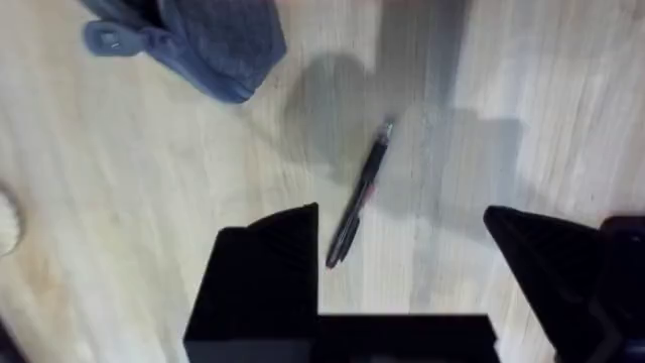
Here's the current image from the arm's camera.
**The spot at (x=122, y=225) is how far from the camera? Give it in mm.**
I'd say 357 mm.

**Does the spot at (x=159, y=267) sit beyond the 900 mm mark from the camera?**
no

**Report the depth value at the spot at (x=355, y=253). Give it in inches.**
I'd estimate 13.5 in.

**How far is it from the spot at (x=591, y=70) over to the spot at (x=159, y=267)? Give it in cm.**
Roughly 40.8 cm.

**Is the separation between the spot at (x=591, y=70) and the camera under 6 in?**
no

